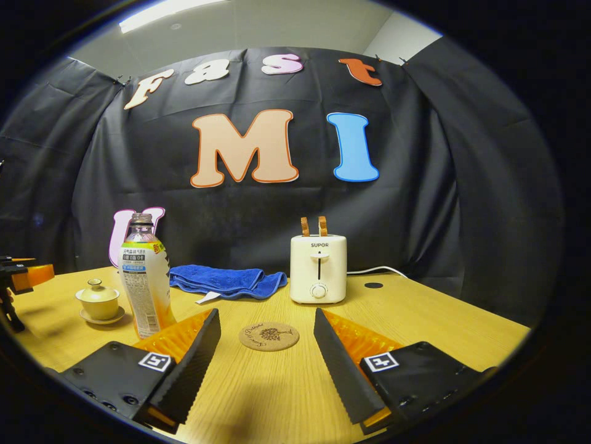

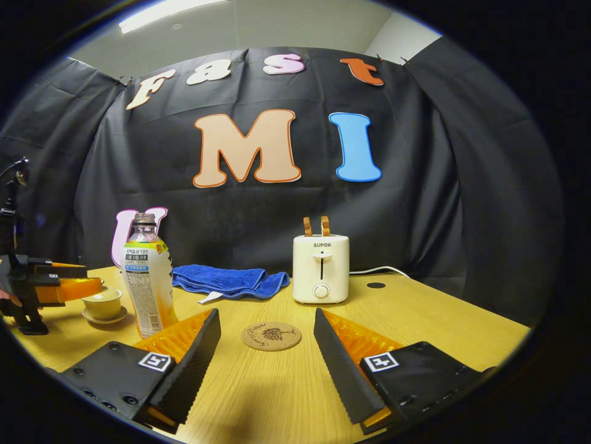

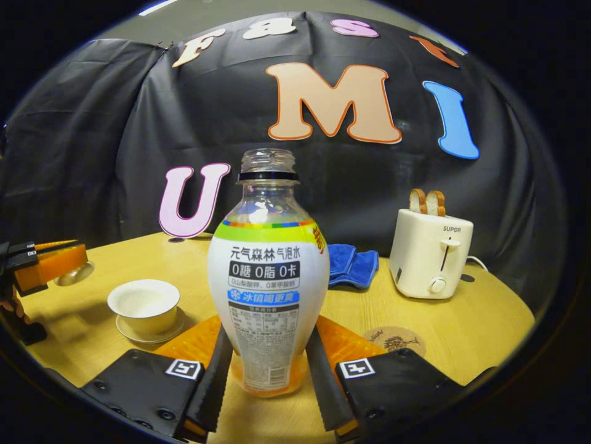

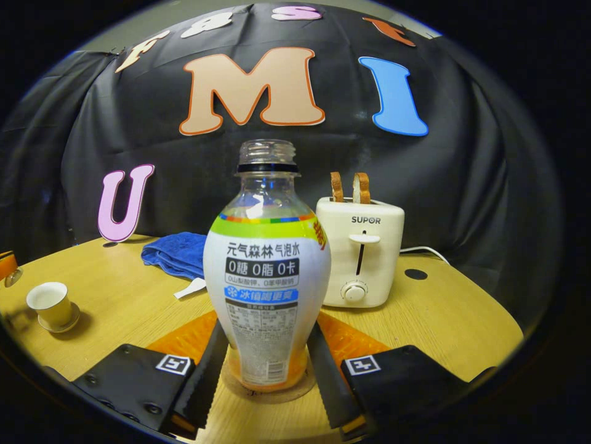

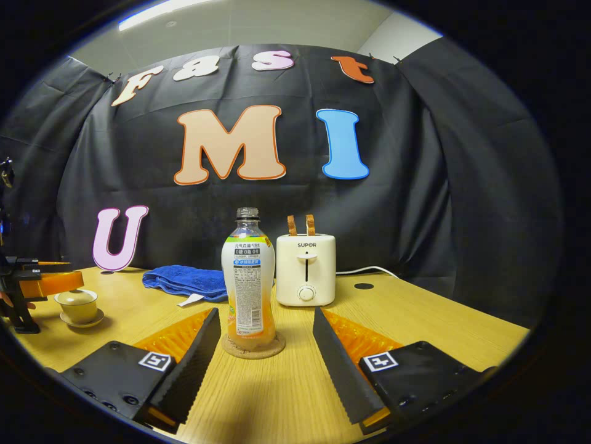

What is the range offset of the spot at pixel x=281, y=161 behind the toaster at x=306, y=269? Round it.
23 centimetres
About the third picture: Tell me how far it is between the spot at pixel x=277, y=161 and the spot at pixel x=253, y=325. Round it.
9 centimetres
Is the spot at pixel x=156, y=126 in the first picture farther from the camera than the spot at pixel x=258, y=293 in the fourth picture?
Yes
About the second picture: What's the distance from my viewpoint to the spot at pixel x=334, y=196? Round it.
68 centimetres
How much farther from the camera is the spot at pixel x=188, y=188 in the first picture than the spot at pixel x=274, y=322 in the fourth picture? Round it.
59 centimetres
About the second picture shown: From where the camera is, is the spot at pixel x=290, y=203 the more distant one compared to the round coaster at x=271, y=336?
Yes
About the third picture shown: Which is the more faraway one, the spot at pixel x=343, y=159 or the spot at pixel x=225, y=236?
The spot at pixel x=343, y=159
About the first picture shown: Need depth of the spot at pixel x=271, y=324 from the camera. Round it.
33 centimetres
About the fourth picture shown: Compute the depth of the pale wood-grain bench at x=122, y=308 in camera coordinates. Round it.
20 centimetres
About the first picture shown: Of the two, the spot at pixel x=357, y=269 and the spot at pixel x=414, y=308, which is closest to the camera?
The spot at pixel x=414, y=308
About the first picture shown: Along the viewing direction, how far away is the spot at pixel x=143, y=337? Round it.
16 centimetres
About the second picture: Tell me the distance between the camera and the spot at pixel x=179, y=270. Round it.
56 centimetres
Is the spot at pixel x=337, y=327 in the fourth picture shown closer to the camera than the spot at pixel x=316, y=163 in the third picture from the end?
Yes
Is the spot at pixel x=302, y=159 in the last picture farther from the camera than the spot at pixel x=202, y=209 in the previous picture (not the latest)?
Yes
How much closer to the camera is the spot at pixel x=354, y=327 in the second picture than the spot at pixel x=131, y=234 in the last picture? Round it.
48 centimetres
